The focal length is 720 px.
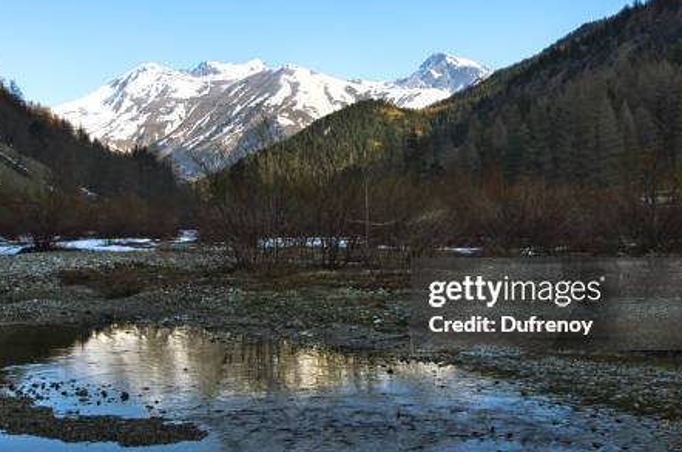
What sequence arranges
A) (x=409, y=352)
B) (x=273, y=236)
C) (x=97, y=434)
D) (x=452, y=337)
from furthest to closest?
(x=273, y=236) → (x=452, y=337) → (x=409, y=352) → (x=97, y=434)

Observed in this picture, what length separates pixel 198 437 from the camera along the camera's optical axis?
51.3 feet

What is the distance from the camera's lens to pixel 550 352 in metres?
26.0

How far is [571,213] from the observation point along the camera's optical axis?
76364mm

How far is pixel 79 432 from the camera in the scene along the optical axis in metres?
15.9

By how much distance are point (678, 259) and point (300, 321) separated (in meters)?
40.0

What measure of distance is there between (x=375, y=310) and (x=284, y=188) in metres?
28.1

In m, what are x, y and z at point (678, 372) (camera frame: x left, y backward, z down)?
(-10.22, -22.12, 4.44)

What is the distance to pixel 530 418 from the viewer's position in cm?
1715

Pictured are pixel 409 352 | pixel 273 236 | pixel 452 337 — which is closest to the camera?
pixel 409 352

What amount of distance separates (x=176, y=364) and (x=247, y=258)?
36.8 m

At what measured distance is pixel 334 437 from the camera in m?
15.8

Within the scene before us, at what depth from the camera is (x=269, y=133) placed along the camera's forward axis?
67.3 metres

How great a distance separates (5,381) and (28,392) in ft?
6.53

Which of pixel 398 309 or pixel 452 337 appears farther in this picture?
pixel 398 309

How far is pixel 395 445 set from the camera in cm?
1526

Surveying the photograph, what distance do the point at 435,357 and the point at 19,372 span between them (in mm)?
13698

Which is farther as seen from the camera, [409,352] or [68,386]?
[409,352]

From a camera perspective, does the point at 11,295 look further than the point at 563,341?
Yes

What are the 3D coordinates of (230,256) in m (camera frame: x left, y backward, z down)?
(10.41, -67.44, 2.91)

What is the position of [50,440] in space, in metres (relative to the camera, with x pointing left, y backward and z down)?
(6.23, -15.38, 4.59)

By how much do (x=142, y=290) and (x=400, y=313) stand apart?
19.2m

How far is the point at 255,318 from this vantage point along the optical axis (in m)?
34.7
